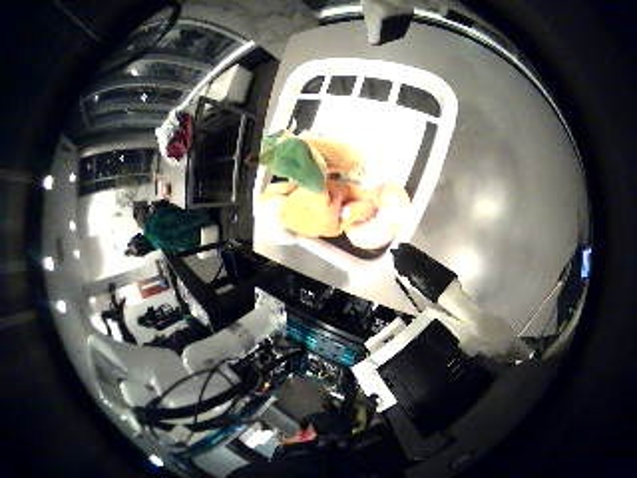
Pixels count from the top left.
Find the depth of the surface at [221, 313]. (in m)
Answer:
0.542
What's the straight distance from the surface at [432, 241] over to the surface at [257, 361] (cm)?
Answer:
71.0
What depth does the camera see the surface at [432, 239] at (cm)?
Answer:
27.5
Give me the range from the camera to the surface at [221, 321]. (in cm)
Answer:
54.1
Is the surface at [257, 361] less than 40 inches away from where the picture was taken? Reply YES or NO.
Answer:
YES
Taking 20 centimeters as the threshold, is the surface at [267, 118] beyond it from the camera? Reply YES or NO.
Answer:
YES
